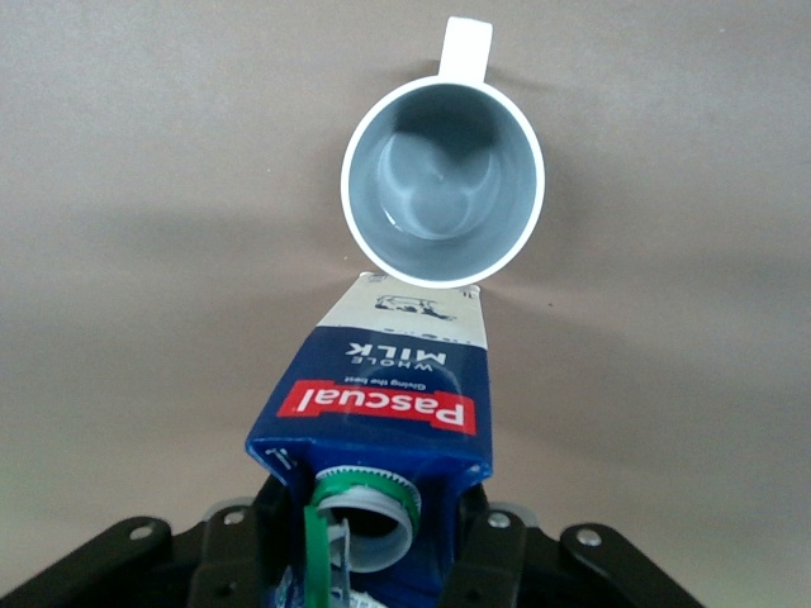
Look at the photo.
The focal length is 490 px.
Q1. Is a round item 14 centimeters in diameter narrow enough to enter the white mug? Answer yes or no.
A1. No

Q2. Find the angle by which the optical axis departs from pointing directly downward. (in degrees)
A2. 17 deg

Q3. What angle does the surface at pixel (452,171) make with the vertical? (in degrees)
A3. 85 deg

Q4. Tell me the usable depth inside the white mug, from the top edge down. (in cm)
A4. 9 centimeters

